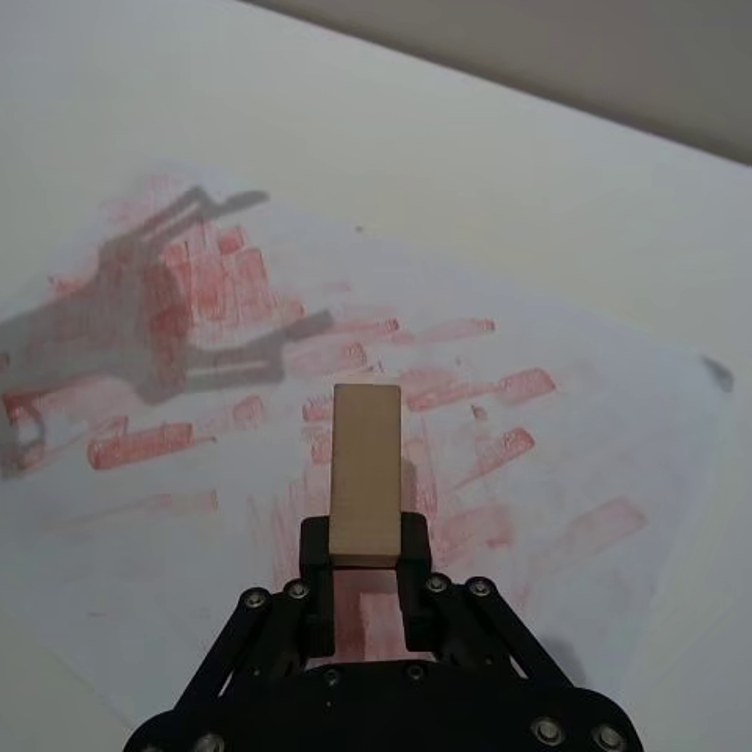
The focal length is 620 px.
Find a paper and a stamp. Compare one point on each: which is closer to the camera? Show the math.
Paper: at (599, 425), depth ≈ 21.7 cm
Stamp: at (367, 469), depth ≈ 16.4 cm
Comparison: 16.4 < 21.7
Closer: stamp
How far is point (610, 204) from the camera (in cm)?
26.2
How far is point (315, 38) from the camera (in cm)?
34.3
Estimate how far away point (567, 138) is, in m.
0.286
